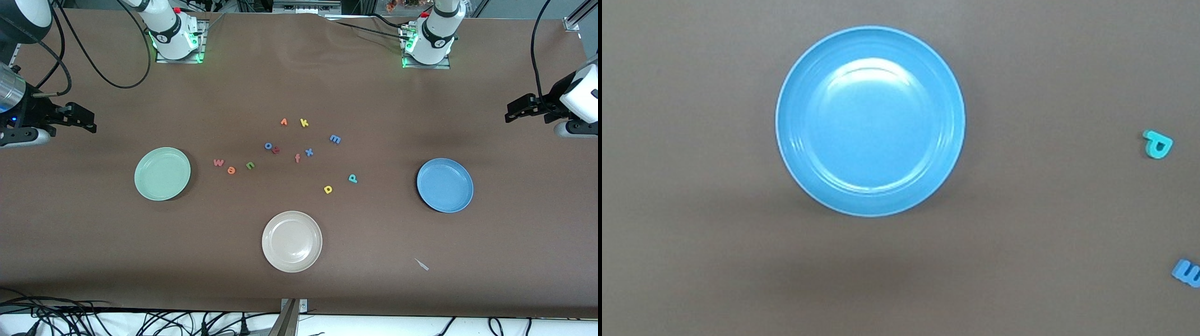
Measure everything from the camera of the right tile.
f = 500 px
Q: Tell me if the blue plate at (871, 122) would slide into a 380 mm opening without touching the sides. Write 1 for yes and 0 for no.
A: 1
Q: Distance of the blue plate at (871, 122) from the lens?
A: About 0.532 m from the camera.
